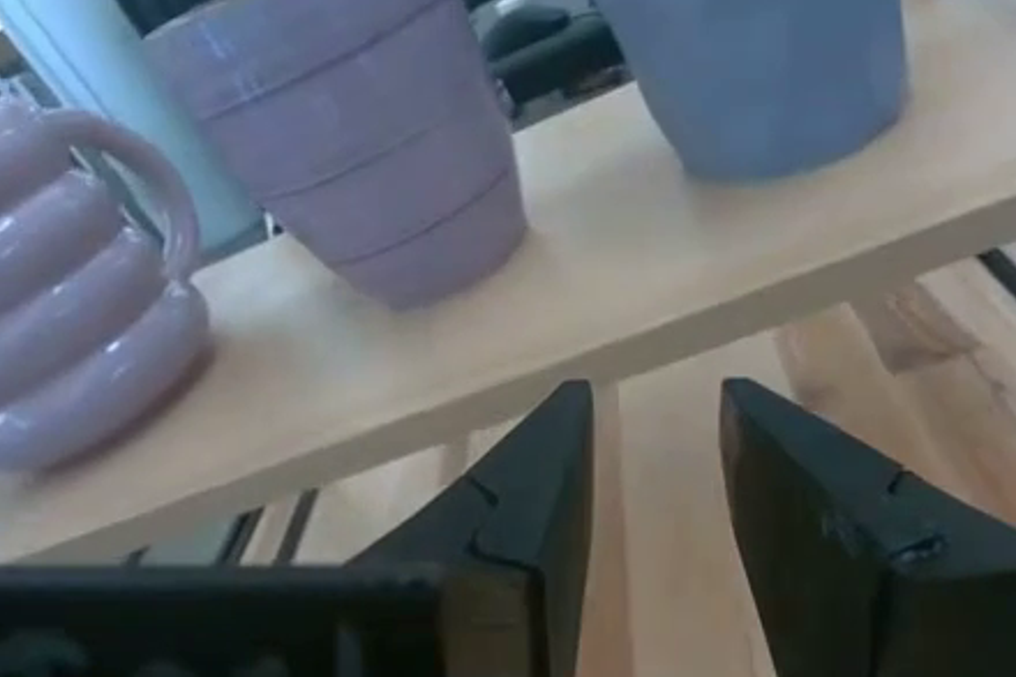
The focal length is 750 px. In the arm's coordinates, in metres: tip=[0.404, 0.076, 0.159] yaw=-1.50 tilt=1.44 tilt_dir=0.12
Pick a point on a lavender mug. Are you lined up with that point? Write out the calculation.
Lavender mug: pixel (31, 320)
Where the gripper would land, going straight down: (721, 556)
Offset right in the picture ~ -0.190 m
Offset up in the picture ~ 0.110 m
Picture right, in the arm's axes = (cos(yaw), sin(yaw)) = (cos(-1.50), sin(-1.50)) = (0.071, -0.997)
Picture up, in the arm's axes = (-sin(yaw), cos(yaw)) = (0.997, 0.071)
Move = offset right * picture right + offset up * picture up = -0.190 * (0.071, -0.997) + 0.110 * (0.997, 0.071) = (0.096, 0.197) m
New position = tip + move = (0.404, 0.076) + (0.096, 0.197) = (0.500, 0.273) m
Length of the move = sqrt(0.096**2 + 0.197**2) = 0.219 m
Lined up (within 0.02 m)? 0.219 >= 0.02, so no
